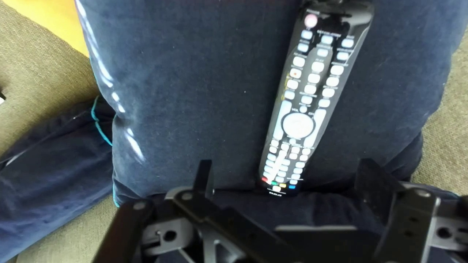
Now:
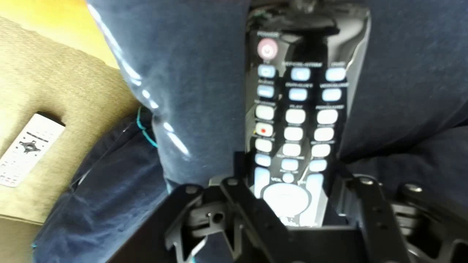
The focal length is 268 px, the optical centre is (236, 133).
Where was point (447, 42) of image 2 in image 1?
[384, 114]
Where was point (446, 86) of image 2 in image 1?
[378, 147]
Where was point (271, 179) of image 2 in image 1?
moved
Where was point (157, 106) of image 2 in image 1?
[124, 111]
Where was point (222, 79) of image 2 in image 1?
[196, 103]
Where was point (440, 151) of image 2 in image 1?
hidden
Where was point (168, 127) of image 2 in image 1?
[130, 133]
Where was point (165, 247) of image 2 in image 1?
on the gripper
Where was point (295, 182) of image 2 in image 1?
moved
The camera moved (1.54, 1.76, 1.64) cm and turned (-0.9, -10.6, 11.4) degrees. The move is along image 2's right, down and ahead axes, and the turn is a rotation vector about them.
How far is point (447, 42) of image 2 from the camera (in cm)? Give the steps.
In image 1: (384, 114)
Lens distortion: small
Corrected for the turn = (384, 114) rotated by (0.9, 10.6, -11.4) degrees = (449, 69)
Disparity in y = 69 - 42 = 27 px
Pixels from centre = 69 - 133 = -64 px
Depth = (focal length * move down - pixels from centre * move ahead) / disparity = (268 * 1.76 - (-64) * 1.64) / 27 = (471.68 - (-104.96)) / 27 = 576.64 / 27 = 21.4 cm
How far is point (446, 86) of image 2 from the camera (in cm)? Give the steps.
In image 1: (378, 147)
Lens distortion: small
Corrected for the turn = (378, 147) rotated by (0.9, 10.6, -11.4) degrees = (449, 107)
Disparity in y = 107 - 86 = 21 px
Pixels from centre = 107 - 133 = -26 px
Depth = (focal length * move down - pixels from centre * move ahead) / disparity = (268 * 1.76 - (-26) * 1.64) / 21 = (471.68 - (-42.64)) / 21 = 514.32 / 21 = 24.5 cm
